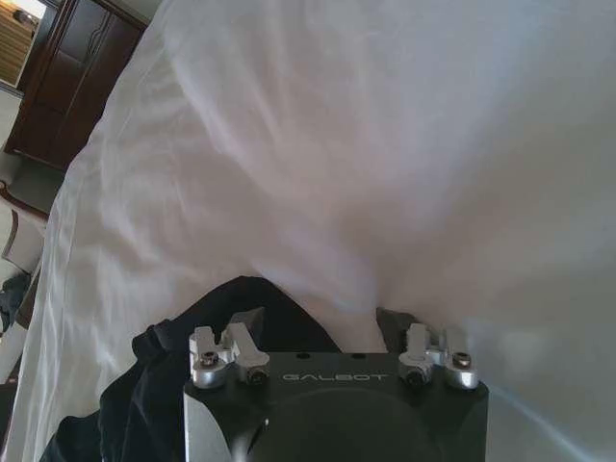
Distance of point (470,115) from the lens, in cm?
Answer: 17.0 centimeters
Work out how far point (470,115) is from point (407,94). Report lengths in cm.
Answer: 4.3 centimeters
Next, the distance between point (494,444) and point (354,50). Report lengths in cm.
Answer: 23.0 centimeters
Point (494,444) and point (53,235): which one is nearer to the camera?
Answer: point (494,444)
From where this photo was taken, how far away is point (584,97), in cm?
Answer: 13.5 centimeters
Say the depth of point (453,328). Report lengths in cm.
Answer: 14.6 centimeters
